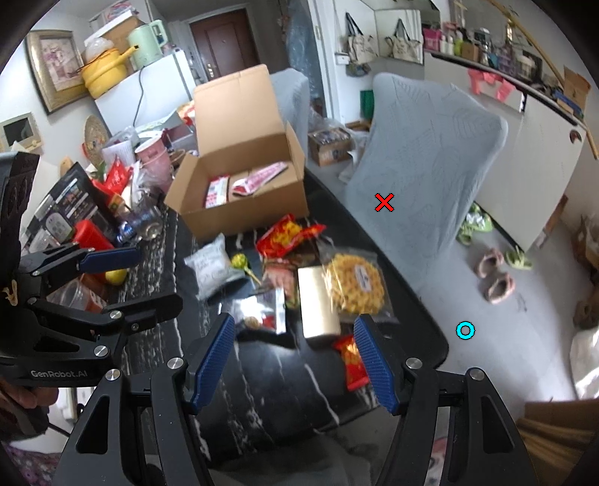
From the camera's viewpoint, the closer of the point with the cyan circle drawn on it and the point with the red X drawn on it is the point with the red X drawn on it.
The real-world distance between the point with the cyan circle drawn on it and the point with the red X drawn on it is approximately 31 inches.
